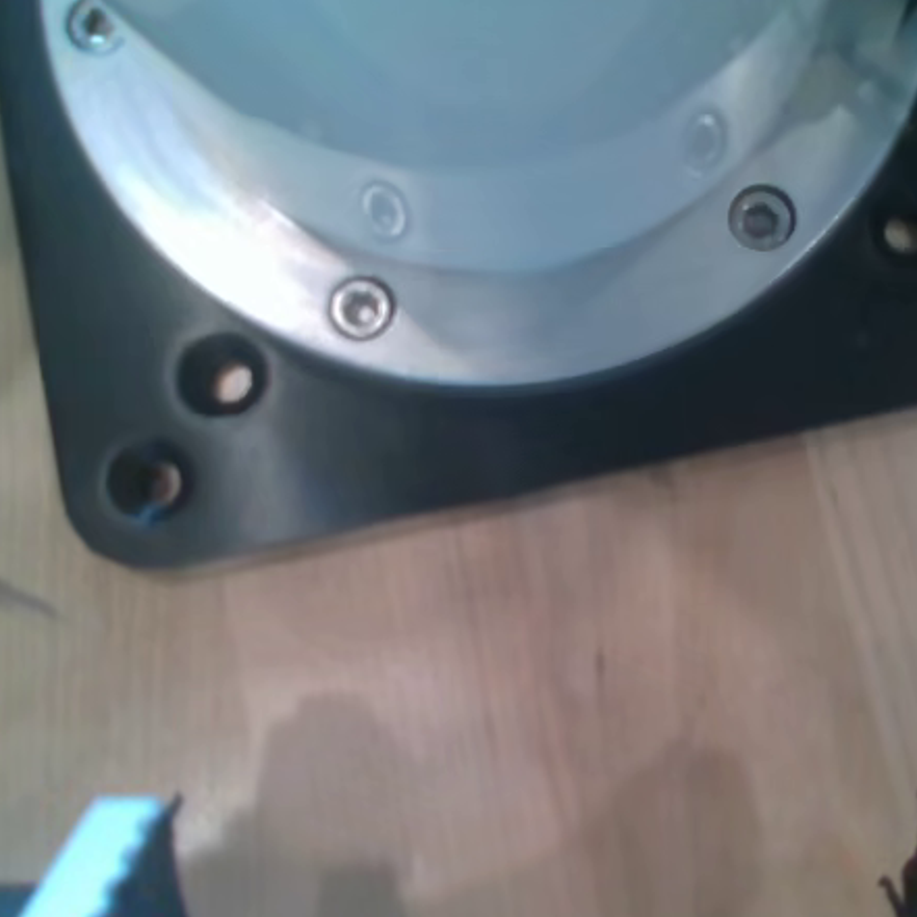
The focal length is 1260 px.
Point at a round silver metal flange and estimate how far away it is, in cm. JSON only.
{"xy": [568, 260], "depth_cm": 13.6}
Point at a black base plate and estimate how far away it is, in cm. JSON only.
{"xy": [870, 329], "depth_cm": 16.8}
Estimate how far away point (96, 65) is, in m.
0.169
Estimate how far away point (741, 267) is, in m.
0.158
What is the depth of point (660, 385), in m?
0.160
